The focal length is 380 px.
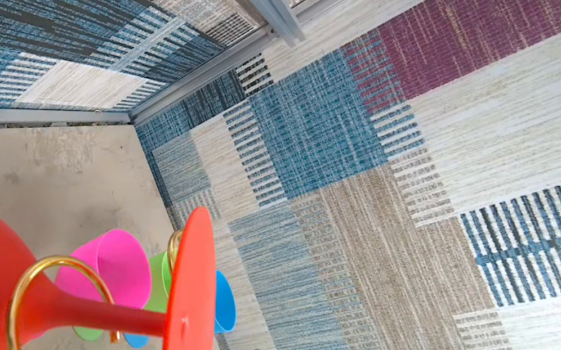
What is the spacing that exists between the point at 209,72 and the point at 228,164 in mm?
187

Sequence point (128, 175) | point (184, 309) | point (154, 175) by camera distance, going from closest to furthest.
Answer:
point (184, 309) < point (128, 175) < point (154, 175)

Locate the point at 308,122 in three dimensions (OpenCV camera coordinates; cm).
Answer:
(4.4, -9.5, 79.6)

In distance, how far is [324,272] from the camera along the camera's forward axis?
0.82 metres

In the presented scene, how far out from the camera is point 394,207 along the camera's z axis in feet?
2.57

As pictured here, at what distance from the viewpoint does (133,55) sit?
587 mm

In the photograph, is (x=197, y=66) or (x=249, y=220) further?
(x=249, y=220)

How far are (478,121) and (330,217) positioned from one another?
27.4 cm

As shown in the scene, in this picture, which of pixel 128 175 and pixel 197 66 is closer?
pixel 128 175

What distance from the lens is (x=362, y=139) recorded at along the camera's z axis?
78.2 cm

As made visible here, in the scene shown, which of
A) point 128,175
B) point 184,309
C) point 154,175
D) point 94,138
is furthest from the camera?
point 154,175

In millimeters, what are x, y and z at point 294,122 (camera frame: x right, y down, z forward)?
(17, -98, 803)

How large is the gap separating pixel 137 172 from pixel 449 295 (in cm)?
61.7

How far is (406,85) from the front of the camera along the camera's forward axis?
759mm

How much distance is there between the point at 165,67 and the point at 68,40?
0.27 m

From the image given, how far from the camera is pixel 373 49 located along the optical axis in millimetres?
763

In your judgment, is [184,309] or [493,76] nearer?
[184,309]

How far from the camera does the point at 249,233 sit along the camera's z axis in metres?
0.85

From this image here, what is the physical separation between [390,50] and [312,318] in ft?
1.66

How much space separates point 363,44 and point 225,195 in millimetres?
379

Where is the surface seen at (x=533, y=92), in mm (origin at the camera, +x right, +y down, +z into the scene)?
(363, -115, 729)

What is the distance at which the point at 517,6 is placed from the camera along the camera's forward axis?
2.372ft

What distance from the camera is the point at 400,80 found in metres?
0.76
